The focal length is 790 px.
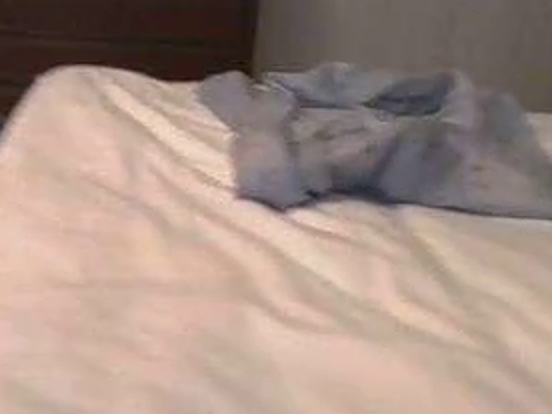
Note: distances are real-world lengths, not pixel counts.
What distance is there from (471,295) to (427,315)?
0.278 feet

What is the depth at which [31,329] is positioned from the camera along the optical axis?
56.5cm

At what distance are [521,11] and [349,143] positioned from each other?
9.327 feet

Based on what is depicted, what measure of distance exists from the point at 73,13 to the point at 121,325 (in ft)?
7.939

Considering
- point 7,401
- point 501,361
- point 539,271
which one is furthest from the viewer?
point 539,271

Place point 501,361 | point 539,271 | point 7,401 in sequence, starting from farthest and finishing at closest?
point 539,271, point 501,361, point 7,401

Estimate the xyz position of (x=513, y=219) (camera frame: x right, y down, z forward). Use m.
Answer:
(0.267, 0.017, 0.966)

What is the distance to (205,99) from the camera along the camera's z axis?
1367mm

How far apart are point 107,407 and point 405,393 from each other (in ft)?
0.672

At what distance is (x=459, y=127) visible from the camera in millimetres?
1054

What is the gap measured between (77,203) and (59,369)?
358 millimetres

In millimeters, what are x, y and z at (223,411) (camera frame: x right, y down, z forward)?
(-35, 134, 510)

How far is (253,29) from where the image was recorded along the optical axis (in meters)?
2.915

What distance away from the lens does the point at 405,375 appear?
56.6 centimetres

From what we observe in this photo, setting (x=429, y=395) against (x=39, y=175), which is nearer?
(x=429, y=395)

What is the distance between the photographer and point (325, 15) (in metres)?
3.432

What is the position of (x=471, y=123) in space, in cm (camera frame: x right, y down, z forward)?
(24.1, -10.3, 107.3)

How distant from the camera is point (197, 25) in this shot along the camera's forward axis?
9.417 ft

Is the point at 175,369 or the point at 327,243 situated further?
the point at 327,243

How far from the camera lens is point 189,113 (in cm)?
129.2

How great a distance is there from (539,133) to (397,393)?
1.030m

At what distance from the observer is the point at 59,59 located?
9.284 ft
